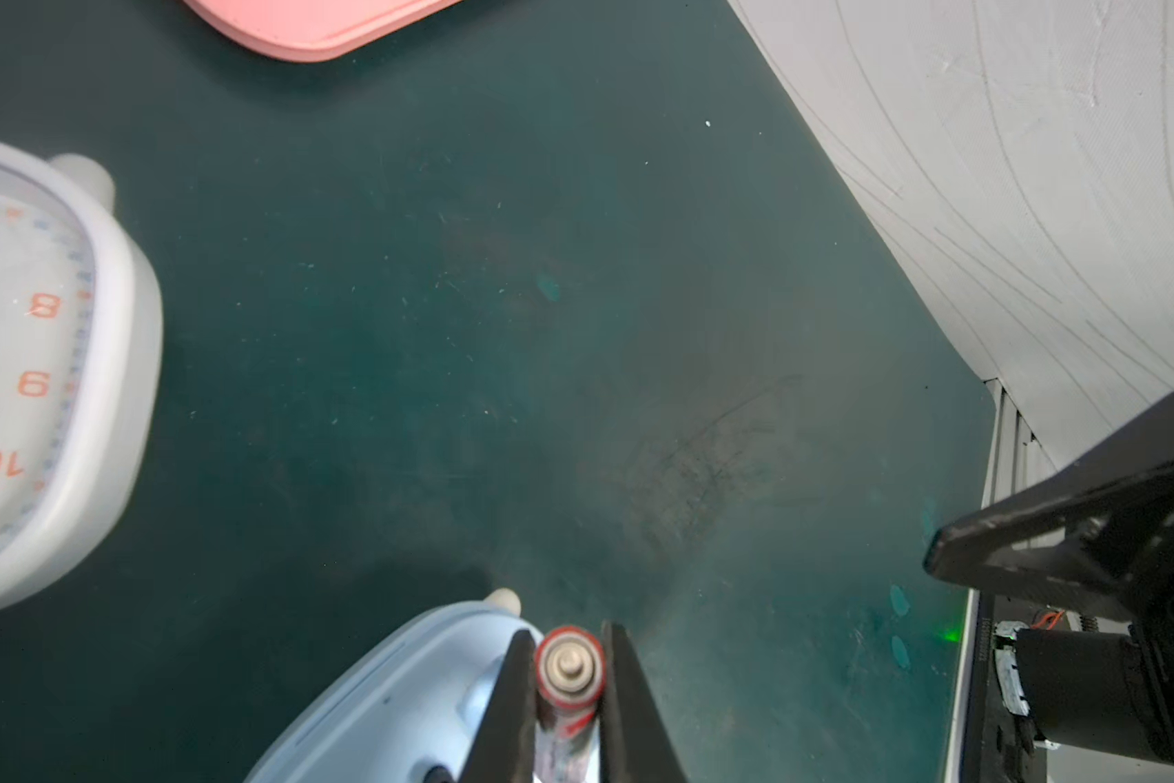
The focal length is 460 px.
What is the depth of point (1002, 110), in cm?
39.4
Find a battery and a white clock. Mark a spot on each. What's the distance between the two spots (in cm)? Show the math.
Battery: pixel (570, 656), depth ≈ 8.1 cm
White clock: pixel (37, 320), depth ≈ 9.3 cm
Difference across the image ≈ 12.2 cm
Depth difference = 9.3 − 8.1 = 1.2 cm
Total distance = √(difference across the image² + depth difference²) = √(12.2² + 1.2²) = 12.3 cm
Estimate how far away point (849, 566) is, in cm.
27.5
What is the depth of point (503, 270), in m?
0.203
